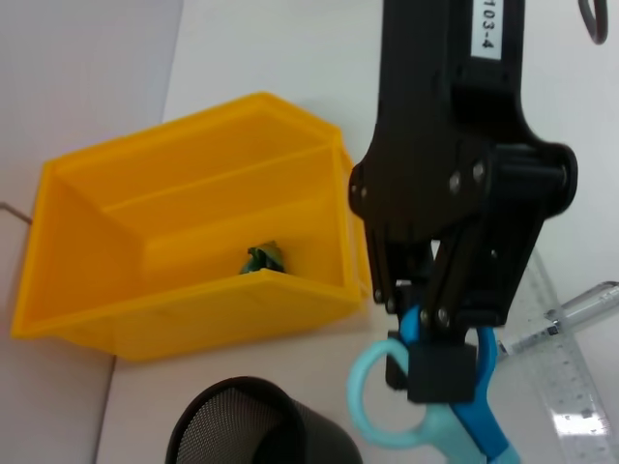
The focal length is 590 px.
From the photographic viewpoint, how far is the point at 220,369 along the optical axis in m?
0.448

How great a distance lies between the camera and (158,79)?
1.986 feet

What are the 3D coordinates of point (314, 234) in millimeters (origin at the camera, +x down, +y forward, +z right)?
(0, 469, 10)

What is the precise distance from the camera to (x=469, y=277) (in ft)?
0.607

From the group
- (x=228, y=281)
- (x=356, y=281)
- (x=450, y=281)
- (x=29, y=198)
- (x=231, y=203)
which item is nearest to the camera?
(x=450, y=281)

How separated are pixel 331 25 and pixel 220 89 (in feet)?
0.409

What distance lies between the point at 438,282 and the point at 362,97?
347 millimetres

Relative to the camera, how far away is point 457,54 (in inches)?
7.06

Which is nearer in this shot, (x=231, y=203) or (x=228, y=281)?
(x=228, y=281)

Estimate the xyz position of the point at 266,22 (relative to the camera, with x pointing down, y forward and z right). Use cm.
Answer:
(-21.7, 60.6, -3.7)

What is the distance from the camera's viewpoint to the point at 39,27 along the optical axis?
463mm

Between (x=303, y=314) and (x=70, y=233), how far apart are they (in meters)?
0.188

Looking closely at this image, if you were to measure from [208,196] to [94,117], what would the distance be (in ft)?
0.420

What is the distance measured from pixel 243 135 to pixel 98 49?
20.2cm

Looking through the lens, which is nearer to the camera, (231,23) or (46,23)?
(46,23)

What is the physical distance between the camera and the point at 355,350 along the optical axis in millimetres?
415

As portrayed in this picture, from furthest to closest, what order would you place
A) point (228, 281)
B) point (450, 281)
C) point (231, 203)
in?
1. point (231, 203)
2. point (228, 281)
3. point (450, 281)

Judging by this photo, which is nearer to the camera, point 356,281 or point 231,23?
point 356,281

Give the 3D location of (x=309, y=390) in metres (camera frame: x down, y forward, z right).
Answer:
(0.109, 0.414, 0.005)

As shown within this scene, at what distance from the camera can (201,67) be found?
0.614m

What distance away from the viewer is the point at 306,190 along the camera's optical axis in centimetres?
47.2

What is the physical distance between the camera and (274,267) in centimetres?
44.4

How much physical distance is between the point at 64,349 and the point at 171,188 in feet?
0.473
